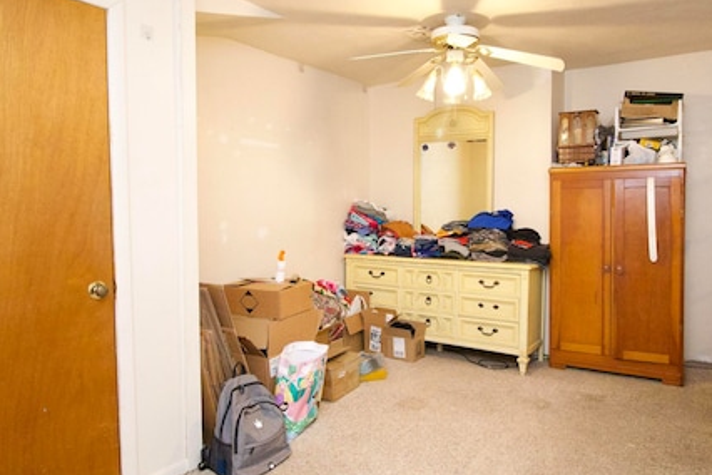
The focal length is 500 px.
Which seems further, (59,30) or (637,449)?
(637,449)

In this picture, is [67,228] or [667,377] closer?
[67,228]

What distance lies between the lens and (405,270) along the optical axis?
4262 mm

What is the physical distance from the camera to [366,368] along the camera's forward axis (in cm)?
379

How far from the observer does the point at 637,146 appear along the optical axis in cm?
358

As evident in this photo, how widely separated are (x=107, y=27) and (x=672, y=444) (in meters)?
3.40

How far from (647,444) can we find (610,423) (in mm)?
266

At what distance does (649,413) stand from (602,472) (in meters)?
0.88

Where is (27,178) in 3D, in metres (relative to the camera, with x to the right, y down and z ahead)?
(-1.23, -0.22, 2.00)

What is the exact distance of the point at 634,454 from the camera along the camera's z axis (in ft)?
8.10

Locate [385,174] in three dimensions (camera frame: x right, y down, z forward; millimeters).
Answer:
(302, -617, 4909)

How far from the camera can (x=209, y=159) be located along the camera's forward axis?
347 centimetres

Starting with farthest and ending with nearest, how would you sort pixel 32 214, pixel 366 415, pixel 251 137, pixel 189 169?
1. pixel 251 137
2. pixel 366 415
3. pixel 189 169
4. pixel 32 214

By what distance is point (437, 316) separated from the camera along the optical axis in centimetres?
414

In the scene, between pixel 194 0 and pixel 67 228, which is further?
pixel 194 0

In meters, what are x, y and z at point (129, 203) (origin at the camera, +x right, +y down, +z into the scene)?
(-0.98, -0.15, 2.28)

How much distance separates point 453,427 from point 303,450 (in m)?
0.86

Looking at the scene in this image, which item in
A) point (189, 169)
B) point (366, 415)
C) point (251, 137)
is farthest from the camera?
point (251, 137)

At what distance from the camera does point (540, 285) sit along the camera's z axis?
4.03 metres

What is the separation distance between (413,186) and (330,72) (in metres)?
1.27

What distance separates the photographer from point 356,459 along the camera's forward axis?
101 inches

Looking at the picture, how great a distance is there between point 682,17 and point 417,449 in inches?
119

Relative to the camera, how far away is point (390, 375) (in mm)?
3765
